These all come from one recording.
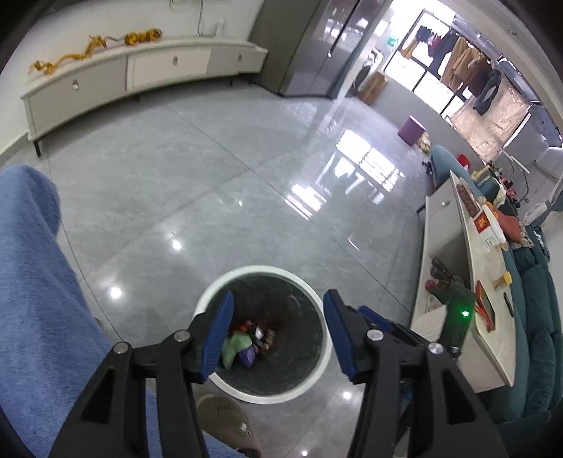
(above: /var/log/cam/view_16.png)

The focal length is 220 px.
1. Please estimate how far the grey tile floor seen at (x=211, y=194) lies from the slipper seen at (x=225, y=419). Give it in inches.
29.5 inches
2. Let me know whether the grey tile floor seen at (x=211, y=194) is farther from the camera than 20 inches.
yes
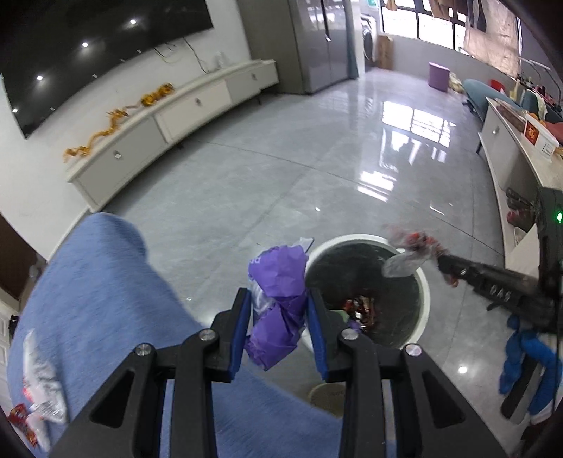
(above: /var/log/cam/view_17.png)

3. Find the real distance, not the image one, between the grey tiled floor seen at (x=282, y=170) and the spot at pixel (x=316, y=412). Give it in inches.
38.3 inches
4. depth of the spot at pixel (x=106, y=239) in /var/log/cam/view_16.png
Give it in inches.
21.3 inches
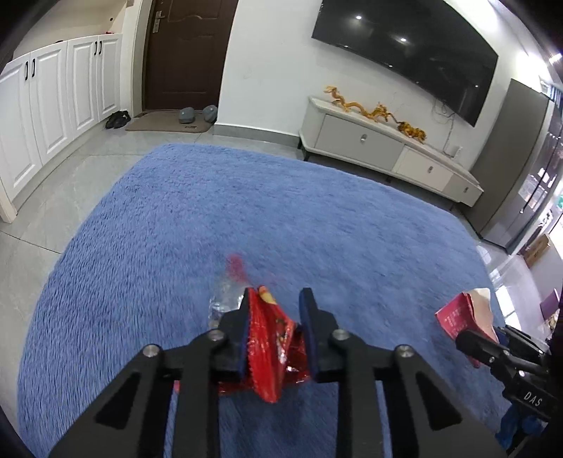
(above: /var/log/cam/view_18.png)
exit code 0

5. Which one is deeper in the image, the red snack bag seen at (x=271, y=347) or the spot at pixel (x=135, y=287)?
the spot at pixel (x=135, y=287)
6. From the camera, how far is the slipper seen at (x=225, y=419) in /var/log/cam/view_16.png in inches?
14.5 inches
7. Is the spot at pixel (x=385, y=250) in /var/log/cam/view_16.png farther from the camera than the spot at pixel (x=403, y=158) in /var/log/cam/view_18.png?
no
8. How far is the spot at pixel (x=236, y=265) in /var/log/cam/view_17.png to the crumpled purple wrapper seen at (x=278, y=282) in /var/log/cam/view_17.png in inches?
25.1 inches
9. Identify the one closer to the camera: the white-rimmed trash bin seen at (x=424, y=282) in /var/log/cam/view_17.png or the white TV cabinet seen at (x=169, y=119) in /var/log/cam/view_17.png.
the white-rimmed trash bin
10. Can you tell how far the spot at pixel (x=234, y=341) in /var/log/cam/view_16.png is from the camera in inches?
17.6 inches
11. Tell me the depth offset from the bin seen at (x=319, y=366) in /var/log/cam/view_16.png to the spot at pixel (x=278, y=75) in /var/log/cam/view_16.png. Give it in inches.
44.5 inches
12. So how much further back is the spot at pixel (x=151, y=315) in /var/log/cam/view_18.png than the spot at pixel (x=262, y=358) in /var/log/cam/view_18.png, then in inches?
1.4 inches
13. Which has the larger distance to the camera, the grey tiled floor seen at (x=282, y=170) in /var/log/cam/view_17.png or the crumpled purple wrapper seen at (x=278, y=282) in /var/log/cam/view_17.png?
the grey tiled floor
